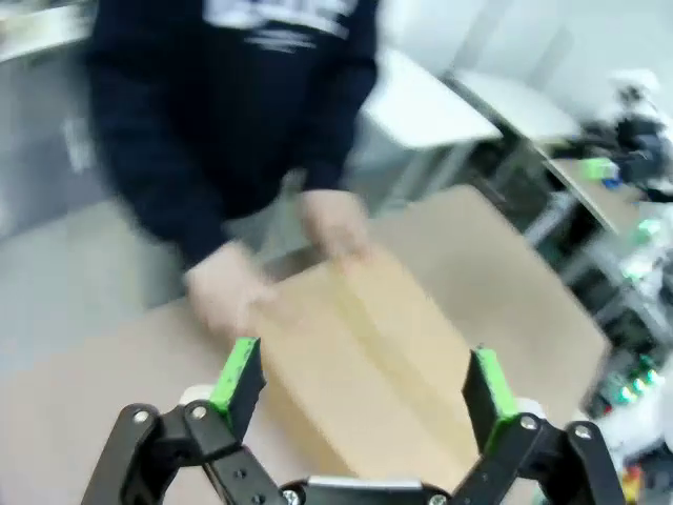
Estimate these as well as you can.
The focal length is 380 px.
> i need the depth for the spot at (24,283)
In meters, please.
~1.23 m
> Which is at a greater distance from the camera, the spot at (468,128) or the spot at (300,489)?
the spot at (468,128)
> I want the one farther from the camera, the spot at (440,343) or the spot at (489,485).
the spot at (440,343)
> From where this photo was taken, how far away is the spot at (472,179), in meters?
~2.85 m
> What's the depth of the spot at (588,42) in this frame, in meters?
~2.19 m
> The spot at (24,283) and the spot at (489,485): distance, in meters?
~1.78 m
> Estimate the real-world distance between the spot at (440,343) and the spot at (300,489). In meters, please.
~0.45 m
